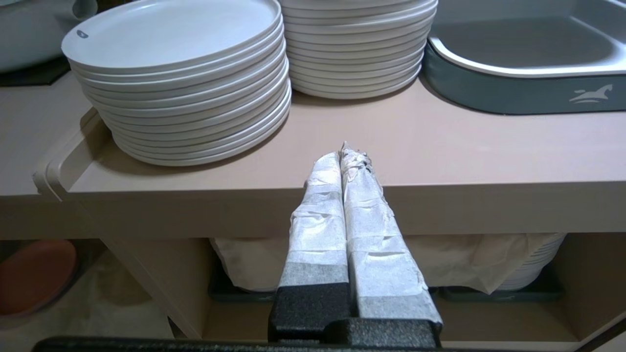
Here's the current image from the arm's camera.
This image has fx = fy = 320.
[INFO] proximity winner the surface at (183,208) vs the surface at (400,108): surface at (183,208)
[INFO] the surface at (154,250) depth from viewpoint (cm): 52
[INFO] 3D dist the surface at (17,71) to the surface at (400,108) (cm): 70
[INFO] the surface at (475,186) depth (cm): 32
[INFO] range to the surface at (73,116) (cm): 46
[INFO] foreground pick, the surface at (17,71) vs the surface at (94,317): surface at (17,71)
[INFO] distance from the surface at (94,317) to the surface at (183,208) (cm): 54
